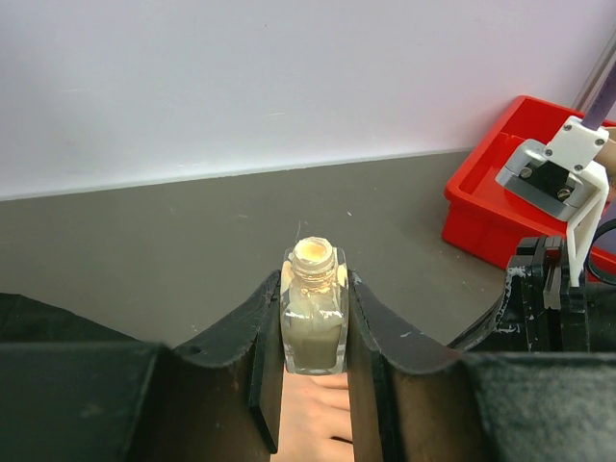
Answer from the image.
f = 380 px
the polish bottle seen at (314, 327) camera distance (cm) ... 11
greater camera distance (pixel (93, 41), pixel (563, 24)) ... pixel (563, 24)
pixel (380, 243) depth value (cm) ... 46
